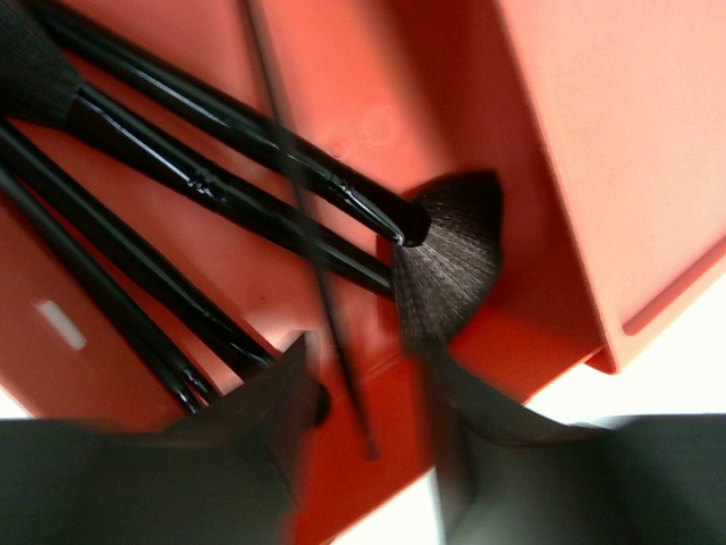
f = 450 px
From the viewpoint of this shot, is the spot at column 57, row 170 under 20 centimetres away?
Yes

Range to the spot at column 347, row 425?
17.0 centimetres

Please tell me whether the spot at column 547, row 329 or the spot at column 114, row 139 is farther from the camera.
The spot at column 547, row 329

